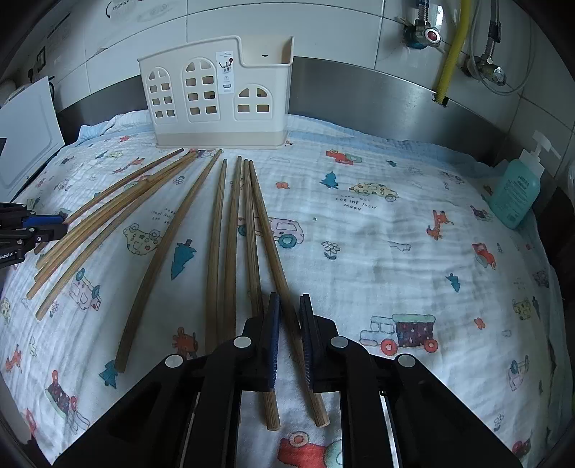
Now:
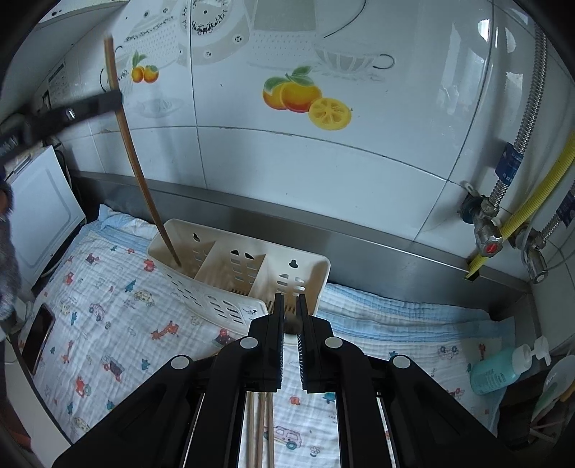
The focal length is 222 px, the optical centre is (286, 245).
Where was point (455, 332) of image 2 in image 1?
[452, 168]
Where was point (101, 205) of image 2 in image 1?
[82, 127]
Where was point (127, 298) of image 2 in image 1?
[95, 163]
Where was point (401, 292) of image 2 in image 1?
[379, 127]
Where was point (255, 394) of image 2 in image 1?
[227, 184]
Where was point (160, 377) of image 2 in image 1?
on the gripper
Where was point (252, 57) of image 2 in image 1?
out of view
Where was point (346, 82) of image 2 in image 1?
out of view
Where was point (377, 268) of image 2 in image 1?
[347, 92]
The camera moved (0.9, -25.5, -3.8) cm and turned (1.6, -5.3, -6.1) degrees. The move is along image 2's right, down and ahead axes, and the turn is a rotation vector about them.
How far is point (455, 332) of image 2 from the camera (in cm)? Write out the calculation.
Match in image 1: (452, 168)
Lens distortion: too large to triangulate
Depth ~ 29.7 cm
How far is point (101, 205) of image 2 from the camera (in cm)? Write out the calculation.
Match in image 1: (82, 127)
Lens distortion: too large to triangulate
Depth ~ 42.0 cm
